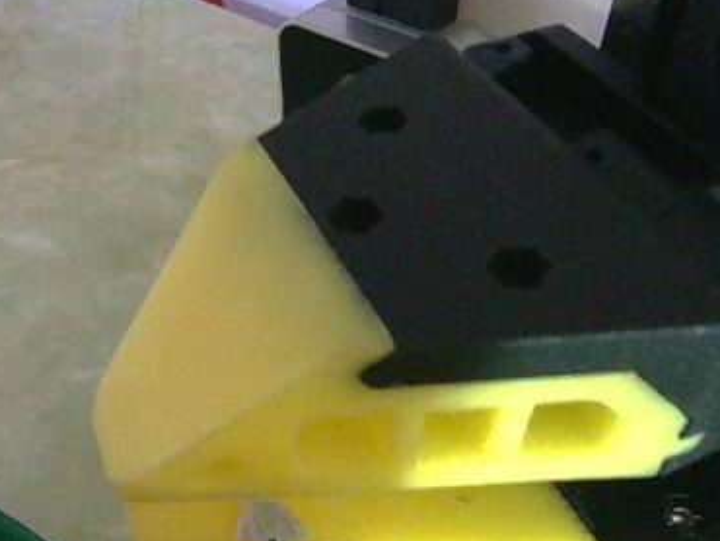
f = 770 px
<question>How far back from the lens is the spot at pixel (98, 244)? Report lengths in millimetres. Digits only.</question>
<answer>386</answer>
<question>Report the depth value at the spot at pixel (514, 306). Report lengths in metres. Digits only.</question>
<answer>0.072</answer>
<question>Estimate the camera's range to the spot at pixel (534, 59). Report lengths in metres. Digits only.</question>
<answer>0.119</answer>
